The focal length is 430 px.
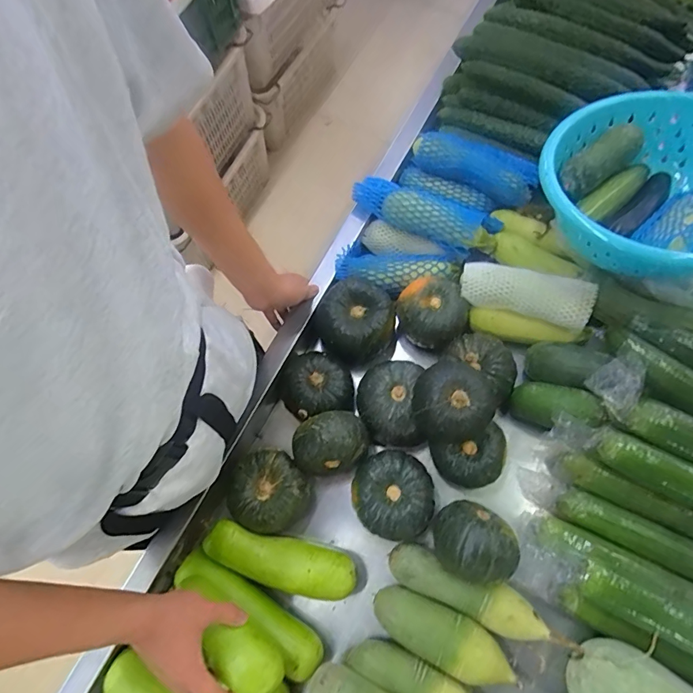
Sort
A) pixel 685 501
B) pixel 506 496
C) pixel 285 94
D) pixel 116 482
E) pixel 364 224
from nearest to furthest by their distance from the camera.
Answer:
pixel 116 482
pixel 685 501
pixel 506 496
pixel 364 224
pixel 285 94

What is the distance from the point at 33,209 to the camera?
23.0 cm

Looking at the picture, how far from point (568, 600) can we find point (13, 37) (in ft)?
2.31

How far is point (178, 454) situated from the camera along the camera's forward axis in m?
0.44

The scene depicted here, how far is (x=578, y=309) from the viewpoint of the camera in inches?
24.10

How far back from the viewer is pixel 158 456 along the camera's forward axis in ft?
1.35

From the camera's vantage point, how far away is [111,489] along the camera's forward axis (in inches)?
14.11

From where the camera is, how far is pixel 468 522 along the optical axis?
531 millimetres

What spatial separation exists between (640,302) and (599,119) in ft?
0.95

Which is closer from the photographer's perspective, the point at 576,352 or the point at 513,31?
the point at 576,352

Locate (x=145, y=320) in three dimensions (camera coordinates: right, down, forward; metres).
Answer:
(-0.159, -0.021, 0.341)

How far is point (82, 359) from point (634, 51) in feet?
3.11

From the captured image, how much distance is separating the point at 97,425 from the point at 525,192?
69.1 cm

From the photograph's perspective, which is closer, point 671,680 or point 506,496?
point 671,680

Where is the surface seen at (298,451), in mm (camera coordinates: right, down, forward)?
(-65, 142, 582)

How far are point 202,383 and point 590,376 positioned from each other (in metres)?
0.50

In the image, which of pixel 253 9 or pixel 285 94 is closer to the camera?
pixel 253 9

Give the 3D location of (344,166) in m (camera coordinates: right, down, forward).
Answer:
(-0.008, -0.747, 1.795)

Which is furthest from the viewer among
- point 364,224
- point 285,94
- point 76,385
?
point 285,94

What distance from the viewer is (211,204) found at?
1.620 feet

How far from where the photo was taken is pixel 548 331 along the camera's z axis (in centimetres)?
64.1

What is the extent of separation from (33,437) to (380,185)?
23.86 inches

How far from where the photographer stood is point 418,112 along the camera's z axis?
89.7 cm
